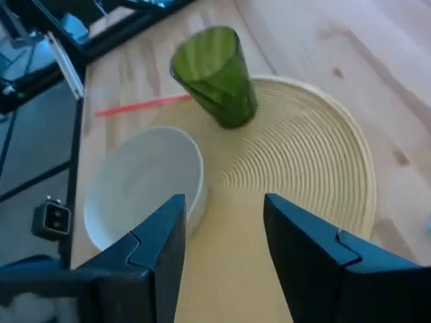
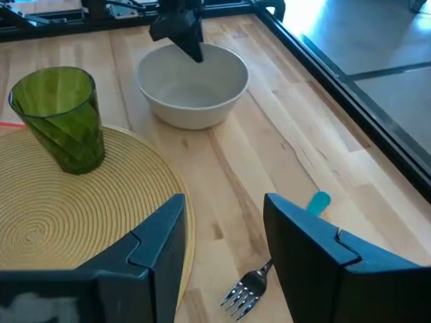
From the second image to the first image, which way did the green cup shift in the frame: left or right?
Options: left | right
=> right
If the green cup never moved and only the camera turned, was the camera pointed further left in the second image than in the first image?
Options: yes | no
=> no
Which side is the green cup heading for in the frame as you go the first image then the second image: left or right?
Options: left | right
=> left
